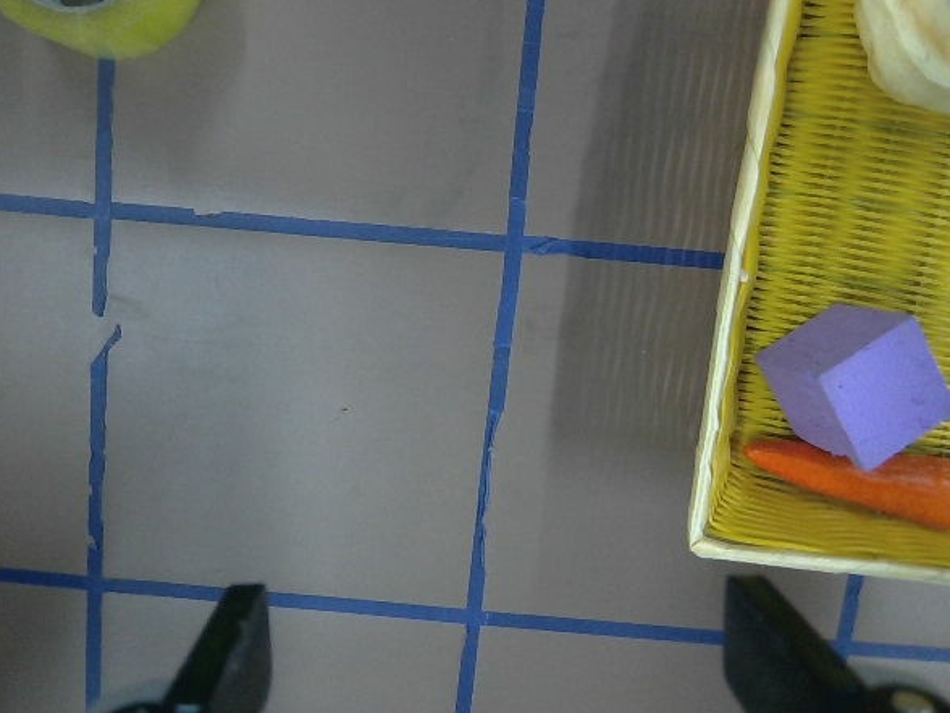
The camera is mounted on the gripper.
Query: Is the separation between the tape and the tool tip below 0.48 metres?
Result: Yes
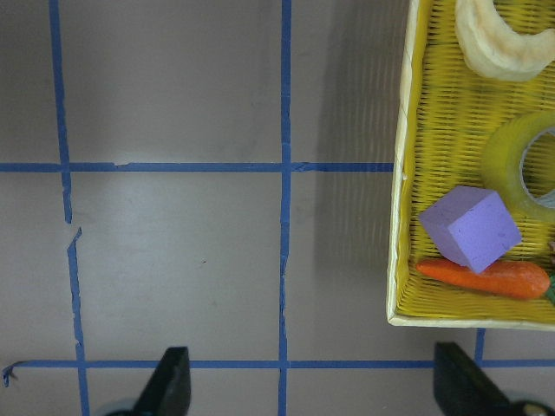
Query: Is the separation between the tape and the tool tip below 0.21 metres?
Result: No
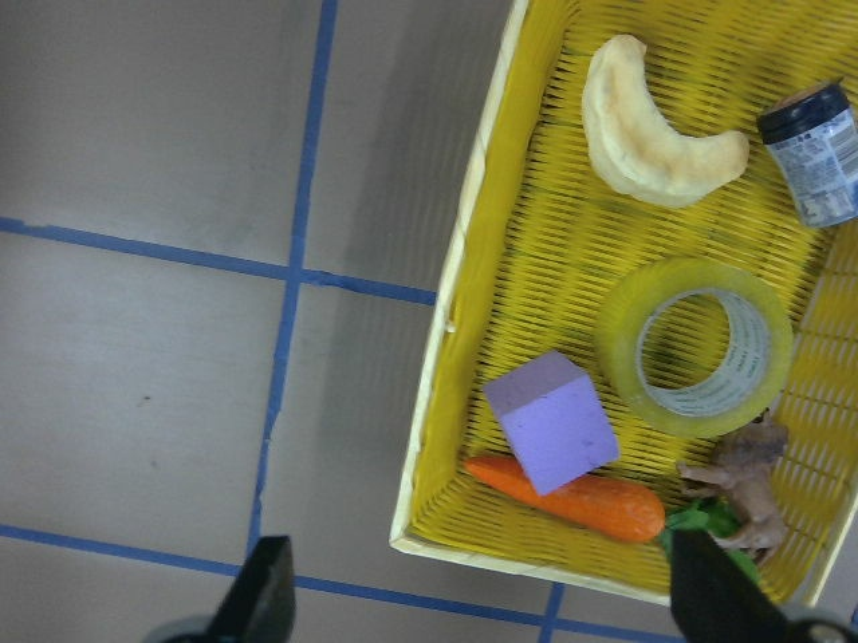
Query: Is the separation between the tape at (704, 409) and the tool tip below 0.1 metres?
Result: No
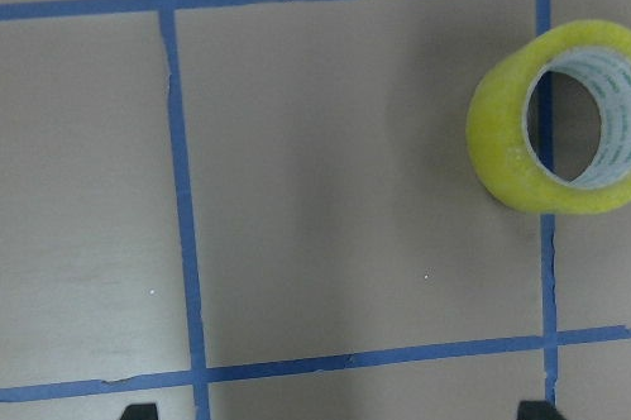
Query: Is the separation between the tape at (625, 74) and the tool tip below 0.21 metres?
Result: No
